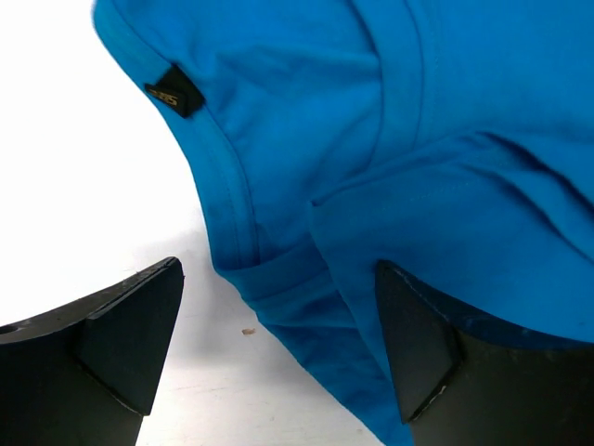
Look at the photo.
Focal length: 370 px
**From the spot where the gripper fingertips meet, where is the small black tag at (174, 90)? I want three numbers in centimeters, along the camera axes x right, y down, z forward.**
(-3.8, -6.7, -1.5)

